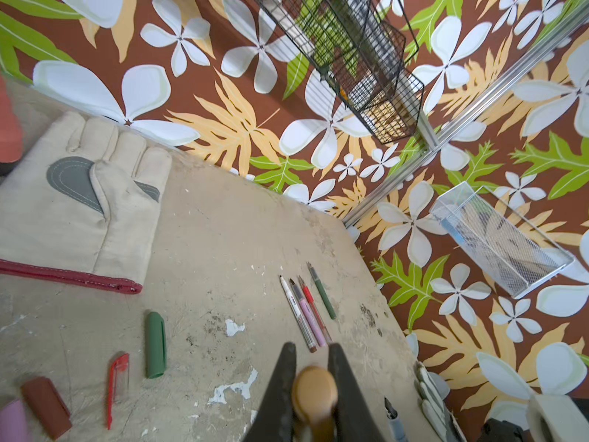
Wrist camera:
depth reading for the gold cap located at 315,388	6.5 cm.
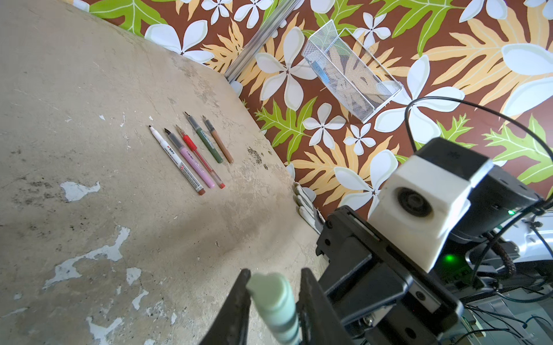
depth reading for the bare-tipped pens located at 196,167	33.1 cm.
